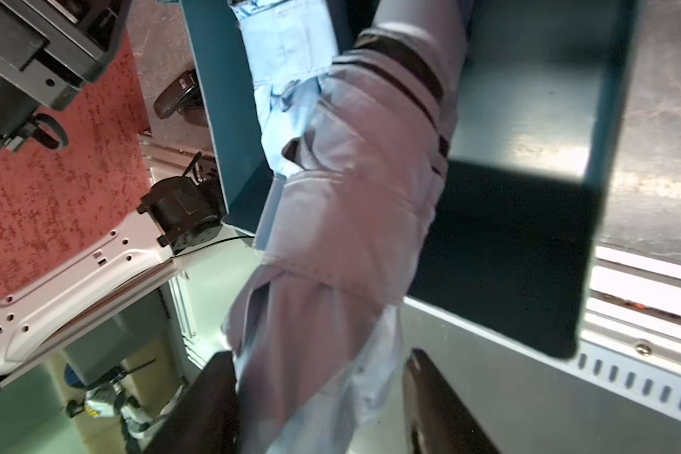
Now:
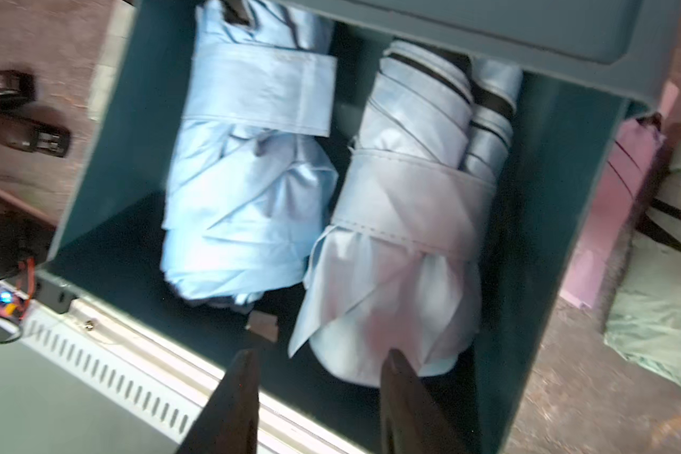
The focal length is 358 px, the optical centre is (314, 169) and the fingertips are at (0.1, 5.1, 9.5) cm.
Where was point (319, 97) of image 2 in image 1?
[318, 36]
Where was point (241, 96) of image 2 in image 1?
[267, 60]
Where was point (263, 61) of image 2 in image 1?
[269, 24]
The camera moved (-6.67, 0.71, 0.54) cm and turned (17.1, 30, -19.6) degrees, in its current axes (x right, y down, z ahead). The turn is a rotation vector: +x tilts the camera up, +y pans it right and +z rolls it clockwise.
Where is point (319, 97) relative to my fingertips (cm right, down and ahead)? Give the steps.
Match in image 1: (318, 36)
Lens distortion: small
With the camera's turn undone = (318, 36) rotated by (-17.1, -30, 19.6) degrees = (153, 117)
Parallax in x = 153 − 319 = -166 px
Pixels from centre = 153 − 314 = -161 px
Depth = (focal length × move right − pixels from centre × move ahead) ÷ parallax = (358 × (-6.67) − (-161) × 0.54) ÷ (-166) = (-2387.86 − (-86.94)) ÷ (-166) = -2300.92 ÷ (-166) = 13.9 cm
Right of the camera ≈ 0.2 cm
Down from the camera ≈ -2.6 cm
From the fingertips = (right, down, depth) − fingertips = (0.2, -2.6, 13.9) − (0.1, 5.1, 9.5) = (0.1, -7.7, 4.4) cm
Would the fingertips close on that exact spot? no
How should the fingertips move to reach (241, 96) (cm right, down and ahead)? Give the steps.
Match in image 1: (267, 60)
Lens distortion: small
With the camera's turn undone = (267, 60) rotated by (-17.1, -30, 19.6) degrees = (84, 113)
Parallax in x = 84 − 241 = -157 px
Pixels from centre = 84 − 314 = -230 px
Depth = (focal length × move right − pixels from centre × move ahead) ÷ parallax = (358 × (-6.67) − (-230) × 0.54) ÷ (-157) = (-2387.86 − (-124.2)) ÷ (-157) = -2263.66 ÷ (-157) = 14.4 cm
Right of the camera ≈ -3.0 cm
Down from the camera ≈ -2.7 cm
From the fingertips = (right, down, depth) − fingertips = (-3.0, -2.7, 14.4) − (0.1, 5.1, 9.5) = (-3.1, -7.8, 4.9) cm
Would the fingertips close on that exact spot? no
